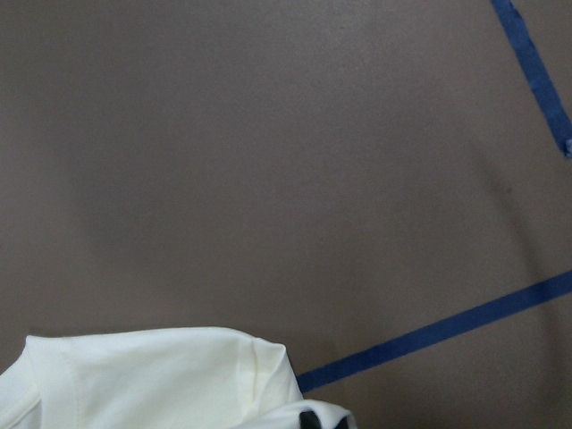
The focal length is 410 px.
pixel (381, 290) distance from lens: 8.4 inches
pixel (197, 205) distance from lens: 9.0 inches
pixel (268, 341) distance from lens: 8.5 inches
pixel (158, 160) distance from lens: 9.1 inches
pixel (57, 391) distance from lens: 9.2 inches
